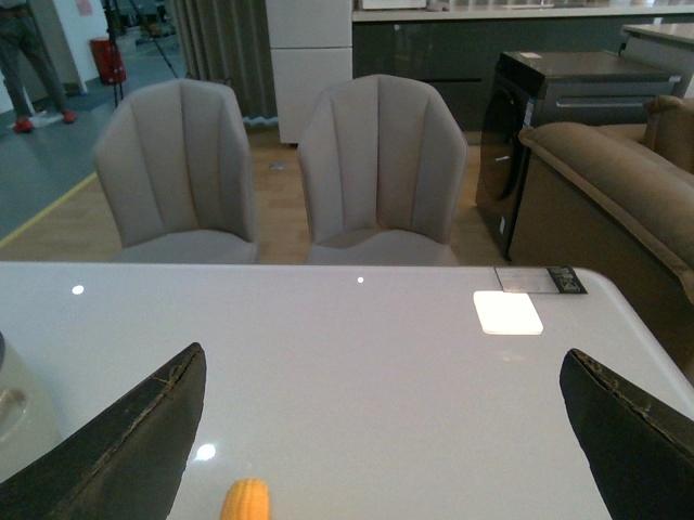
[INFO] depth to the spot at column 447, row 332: 639mm
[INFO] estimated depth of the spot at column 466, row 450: 475mm
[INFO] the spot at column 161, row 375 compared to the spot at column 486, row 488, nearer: The spot at column 161, row 375
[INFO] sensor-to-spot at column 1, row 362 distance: 380mm
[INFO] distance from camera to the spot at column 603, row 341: 621mm
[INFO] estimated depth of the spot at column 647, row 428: 74mm
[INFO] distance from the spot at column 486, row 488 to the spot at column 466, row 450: 45mm
